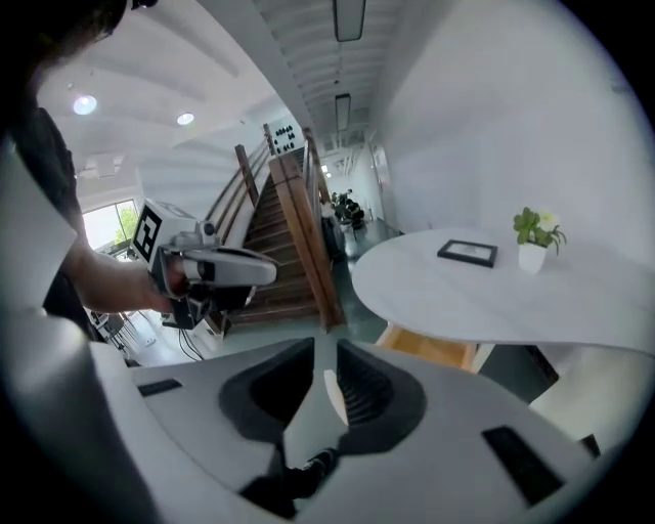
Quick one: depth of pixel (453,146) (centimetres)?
Looks like 85.0 cm.
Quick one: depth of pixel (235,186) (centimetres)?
Its depth is about 226.5 cm.
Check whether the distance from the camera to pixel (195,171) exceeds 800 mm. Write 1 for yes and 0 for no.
1
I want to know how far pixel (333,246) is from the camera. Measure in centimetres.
That's 223.7 cm.
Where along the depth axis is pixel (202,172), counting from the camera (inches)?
Roughly 62.3 in.
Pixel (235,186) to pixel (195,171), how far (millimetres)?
805 mm or so.
